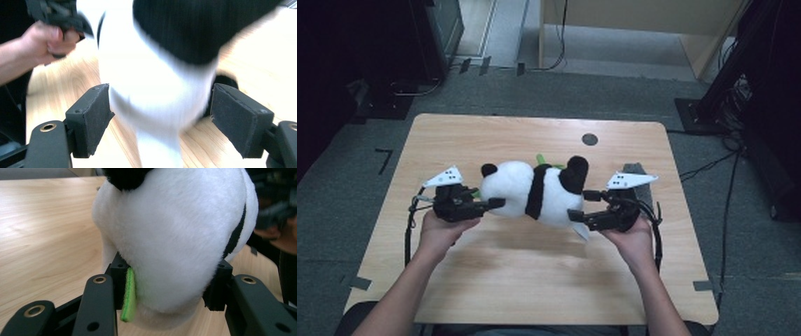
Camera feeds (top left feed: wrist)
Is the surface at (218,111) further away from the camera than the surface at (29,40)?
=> No.
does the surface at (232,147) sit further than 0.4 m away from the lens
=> No.
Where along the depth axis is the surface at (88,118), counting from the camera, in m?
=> Approximately 0.070 m.
